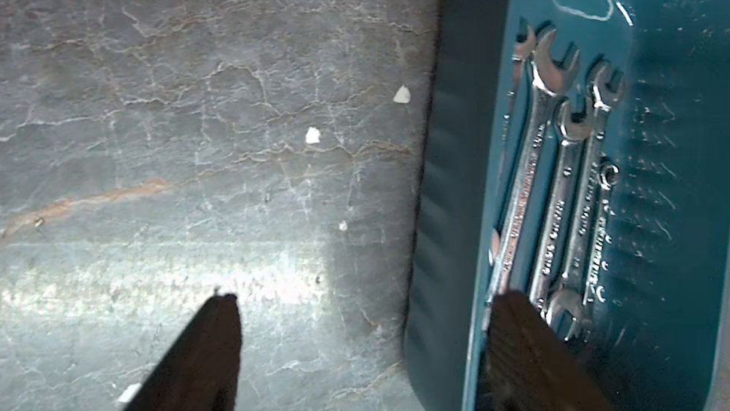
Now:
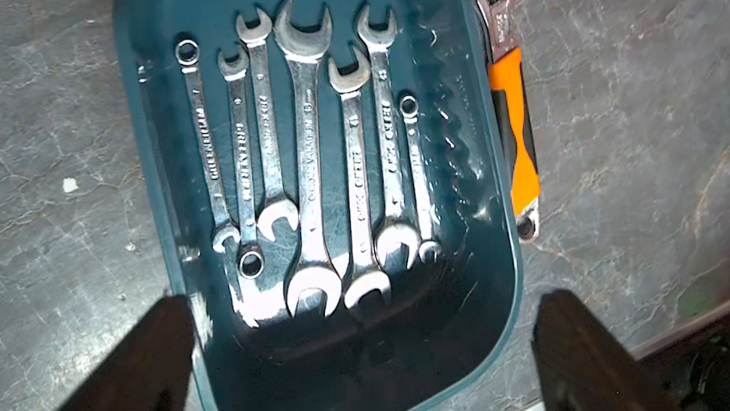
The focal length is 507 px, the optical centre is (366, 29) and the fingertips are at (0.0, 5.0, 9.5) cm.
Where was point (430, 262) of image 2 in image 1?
[581, 340]
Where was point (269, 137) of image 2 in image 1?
[503, 158]
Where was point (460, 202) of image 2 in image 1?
[633, 288]
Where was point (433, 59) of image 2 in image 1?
[647, 137]
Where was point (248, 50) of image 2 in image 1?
[513, 63]
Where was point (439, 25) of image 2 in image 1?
[671, 107]
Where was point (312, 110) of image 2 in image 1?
[539, 146]
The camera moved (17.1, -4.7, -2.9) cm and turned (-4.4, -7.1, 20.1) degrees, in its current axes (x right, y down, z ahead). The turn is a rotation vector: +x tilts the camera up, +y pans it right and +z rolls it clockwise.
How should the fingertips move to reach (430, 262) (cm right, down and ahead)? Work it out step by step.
Same point in image 1: (581, 340)
Lens distortion: small
Without the rotation = (581, 340) rotated by (4.4, 7.1, -20.1) degrees = (742, 205)
Shift in x = 742 - 430 = 312 px
Pixels from centre = 742 - 366 = 376 px
Depth = (focal length × move right - pixels from centre × move ahead) / shift = (507 × 17.1 - 376 × (-2.9)) / 312 = (8669.7 - (-1090.4)) / 312 = 9760.1 / 312 = 31.3 cm
Right of the camera ≈ 4.0 cm
Down from the camera ≈ 13.5 cm
From the fingertips = (right, down, depth) - fingertips = (4.0, 13.5, 31.3) - (0.0, 5.0, 9.5) = (4.0, 8.5, 21.8) cm
Between the fingers? no
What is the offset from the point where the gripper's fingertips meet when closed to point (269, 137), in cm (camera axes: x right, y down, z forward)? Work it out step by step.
Same point in image 1: (503, 158)
Lens distortion: small
Without the rotation = (503, 158) rotated by (4.4, 7.1, -20.1) degrees = (601, 55)
Shift in x = 601 - 269 = 332 px
Pixels from centre = 601 - 366 = 235 px
Depth = (focal length × move right - pixels from centre × move ahead) / shift = (507 × 17.1 - 235 × (-2.9)) / 332 = (8669.7 - (-681.5)) / 332 = 9351.2 / 332 = 28.2 cm
Right of the camera ≈ -5.3 cm
Down from the camera ≈ 5.6 cm
From the fingertips = (right, down, depth) - fingertips = (-5.3, 5.6, 28.2) - (0.0, 5.0, 9.5) = (-5.3, 0.6, 18.7) cm
Between the fingers? no
